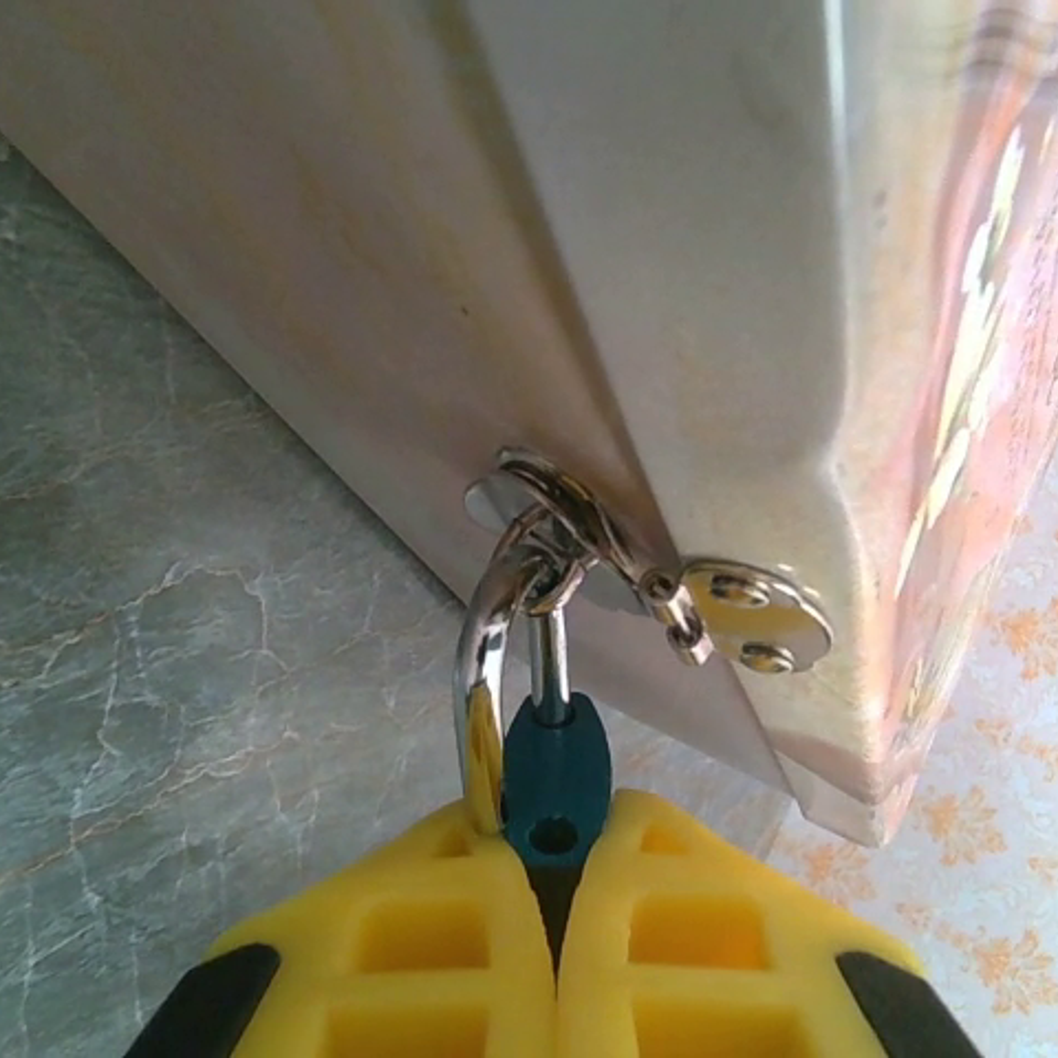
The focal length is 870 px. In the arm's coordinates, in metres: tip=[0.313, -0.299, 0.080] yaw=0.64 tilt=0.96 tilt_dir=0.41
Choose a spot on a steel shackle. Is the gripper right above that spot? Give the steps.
Steel shackle: at (483, 651)
Where the gripper would land: (180, 614)
Gap right in the picture ≈ 0.000 m
Gap up in the picture ≈ 0.026 m (as if seen from straight overhead; perspective puts the point's pixel below the landing spot)
Picture right, in the arm's axes = (cos(yaw), sin(yaw)) = (cos(0.64), sin(0.64)) = (0.802, 0.597)
Picture up, in the arm's axes = (-sin(yaw), cos(yaw)) = (-0.597, 0.802)
Move = gap right × picture right + gap up × picture up = 0.000 × (0.802, 0.597) + 0.026 × (-0.597, 0.802) = (-0.016, 0.021) m
Target = tip + move = (0.313, -0.299) + (-0.016, 0.021) = (0.297, -0.278) m
Distance to move = √((-0.016)² + 0.021²) = 0.026 m
Lined up (within 0.02 m)? 0.026 ≥ 0.02, so no
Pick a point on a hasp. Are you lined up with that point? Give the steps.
Hasp: at (741, 613)
Where the gripper would land: (180, 614)
Gap right in the picture ≈ 0.012 m
Gap up in the picture ≈ 0.032 m
Picture right, in the arm's axes = (cos(yaw), sin(yaw)) = (cos(0.64), sin(0.64)) = (0.802, 0.597)
Picture up, in the arm's axes = (-sin(yaw), cos(yaw)) = (-0.597, 0.802)
Move = gap right × picture right + gap up × picture up = 0.012 × (0.802, 0.597) + 0.032 × (-0.597, 0.802) = (-0.009, 0.033) m
Target = tip + move = (0.313, -0.299) + (-0.009, 0.033) = (0.304, -0.266) m
Distance to move = √((-0.009)² + 0.033²) = 0.034 m
Lined up (within 0.02 m)? 0.034 ≥ 0.02, so no
